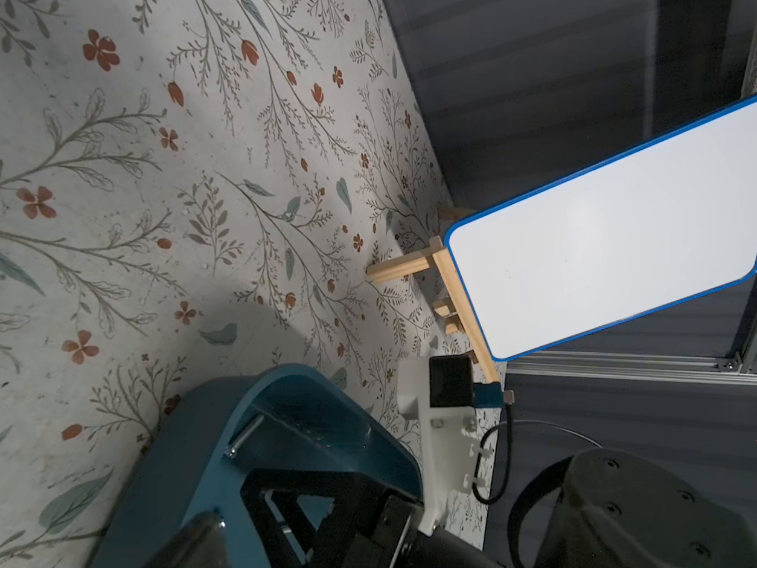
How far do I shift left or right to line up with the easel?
6.6 cm right
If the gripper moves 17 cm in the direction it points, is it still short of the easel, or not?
yes
